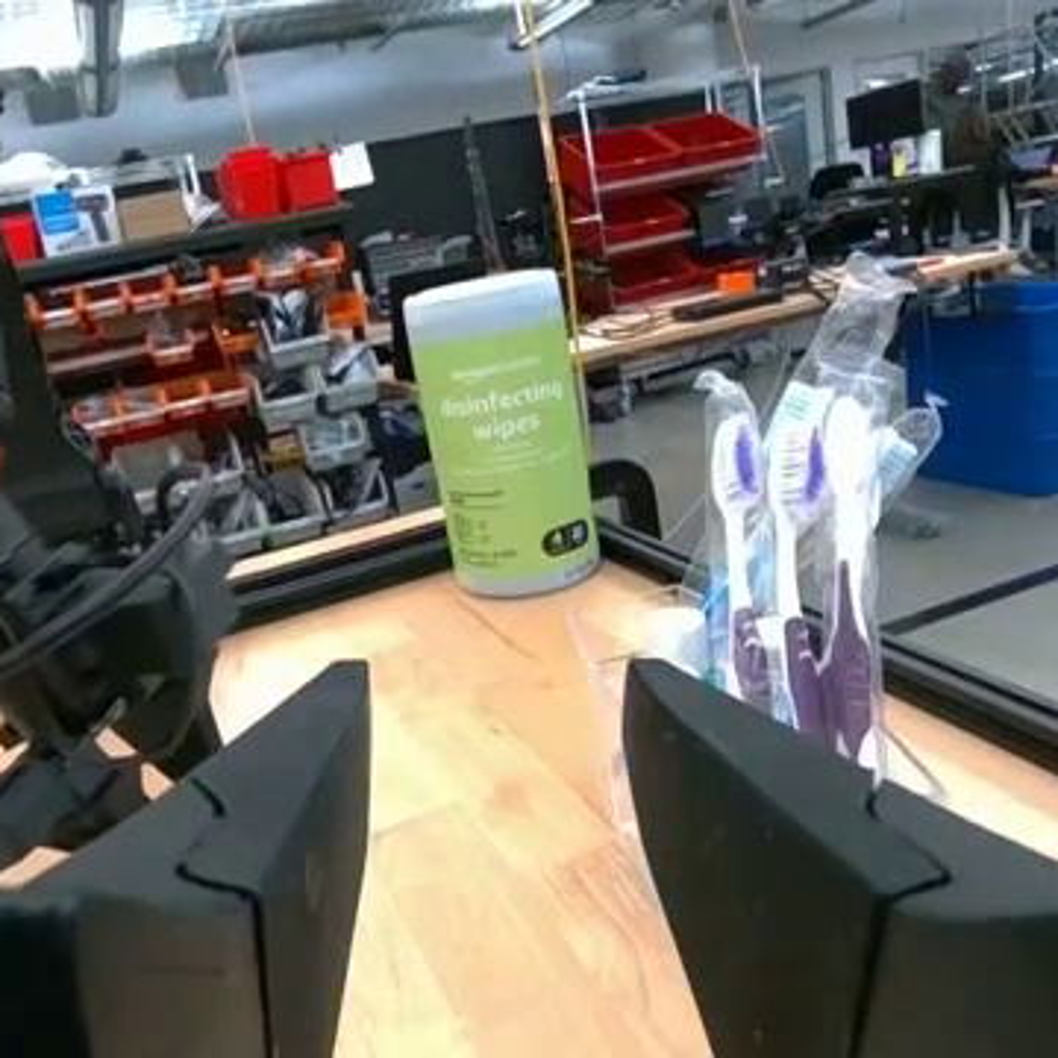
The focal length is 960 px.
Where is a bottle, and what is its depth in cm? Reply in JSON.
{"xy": [504, 430], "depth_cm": 62.5}
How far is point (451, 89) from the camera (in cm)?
516.2
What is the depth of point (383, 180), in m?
4.978
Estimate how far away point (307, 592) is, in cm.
72.4
